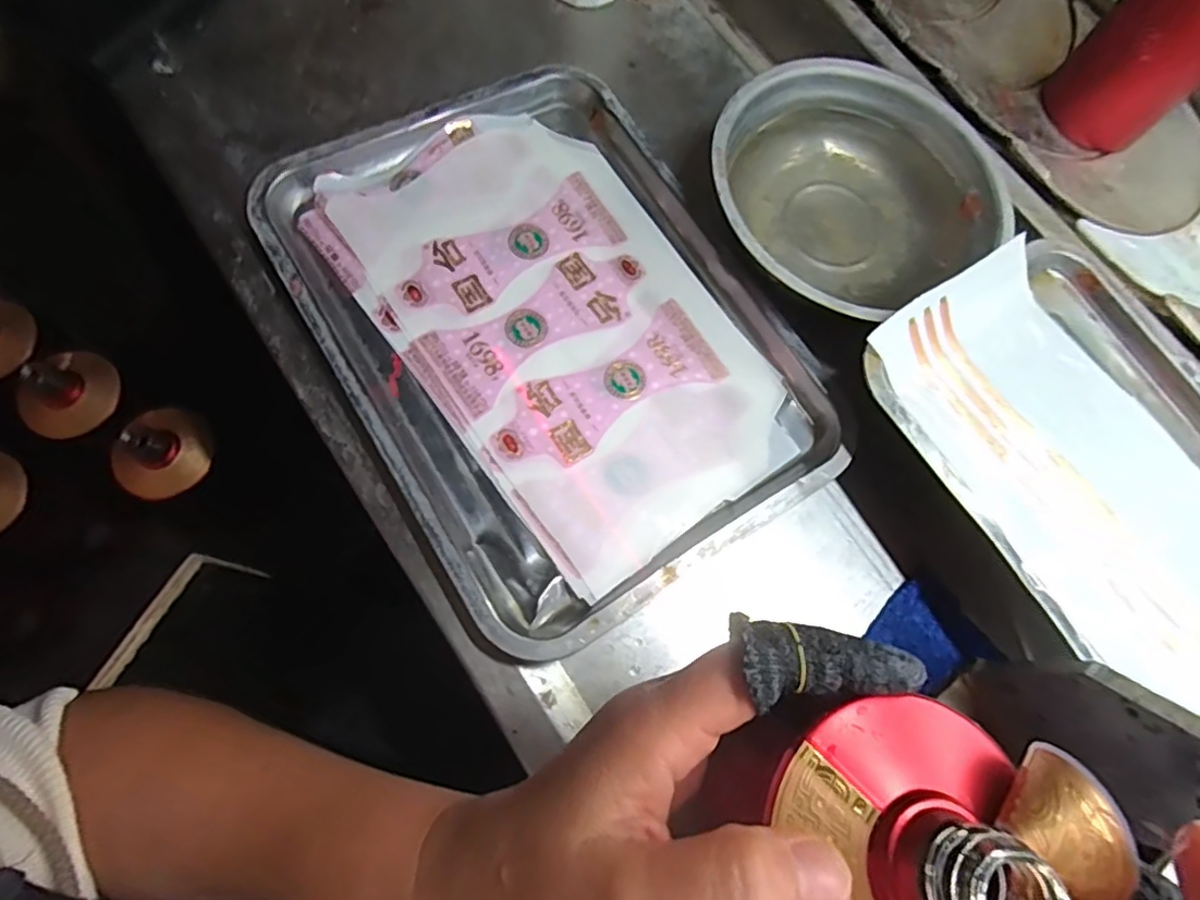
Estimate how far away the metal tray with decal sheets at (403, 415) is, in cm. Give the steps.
Opposite edges: (313, 145), (634, 616)
Real span ≈ 35.1 cm
Apparent span = √((634 - 313)² + (616 - 145)²) = 570 px
Focal length ≈ 620 px
Distance = focal length × real span / apparent span = 620 × 35.1 / 570 = 38.2 cm
